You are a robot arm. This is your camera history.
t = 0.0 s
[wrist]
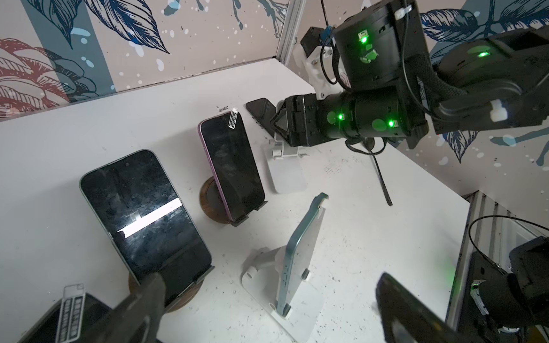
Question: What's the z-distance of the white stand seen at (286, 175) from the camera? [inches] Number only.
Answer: 17.6

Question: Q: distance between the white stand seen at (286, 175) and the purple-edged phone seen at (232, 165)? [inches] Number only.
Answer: 6.3

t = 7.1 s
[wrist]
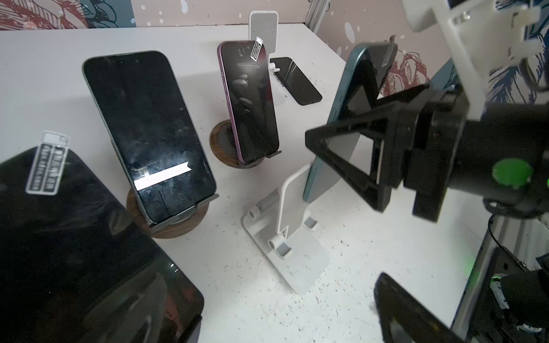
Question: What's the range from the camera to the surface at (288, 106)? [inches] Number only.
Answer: 17.6

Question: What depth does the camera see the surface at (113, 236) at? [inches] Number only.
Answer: 4.8

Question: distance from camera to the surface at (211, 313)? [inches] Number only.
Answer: 8.9

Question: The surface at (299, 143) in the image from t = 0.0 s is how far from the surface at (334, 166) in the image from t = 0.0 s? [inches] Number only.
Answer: 8.5

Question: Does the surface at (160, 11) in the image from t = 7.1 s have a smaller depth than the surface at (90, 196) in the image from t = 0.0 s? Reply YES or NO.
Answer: NO

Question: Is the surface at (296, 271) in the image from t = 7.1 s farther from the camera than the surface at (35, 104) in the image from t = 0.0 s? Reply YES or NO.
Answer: NO

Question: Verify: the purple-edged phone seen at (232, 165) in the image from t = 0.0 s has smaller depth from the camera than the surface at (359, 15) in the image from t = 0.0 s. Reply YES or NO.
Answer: NO

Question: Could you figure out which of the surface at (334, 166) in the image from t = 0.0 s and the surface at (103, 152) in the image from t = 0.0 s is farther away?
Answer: surface at (334, 166) in the image from t = 0.0 s

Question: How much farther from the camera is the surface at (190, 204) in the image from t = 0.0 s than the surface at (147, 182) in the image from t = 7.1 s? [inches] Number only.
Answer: 6.3

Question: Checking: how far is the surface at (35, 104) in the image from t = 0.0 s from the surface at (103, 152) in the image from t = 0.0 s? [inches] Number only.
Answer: 7.4

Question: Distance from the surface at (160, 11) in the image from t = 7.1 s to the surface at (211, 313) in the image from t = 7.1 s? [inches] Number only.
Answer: 22.5

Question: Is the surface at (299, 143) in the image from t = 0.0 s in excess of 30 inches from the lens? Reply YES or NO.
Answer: NO

